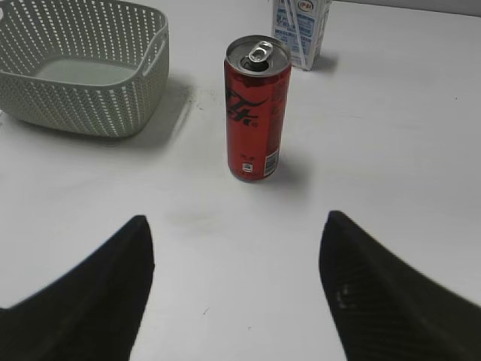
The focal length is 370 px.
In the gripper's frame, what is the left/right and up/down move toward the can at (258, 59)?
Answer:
19 mm right; 30 mm up
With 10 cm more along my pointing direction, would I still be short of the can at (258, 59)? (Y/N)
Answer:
Y
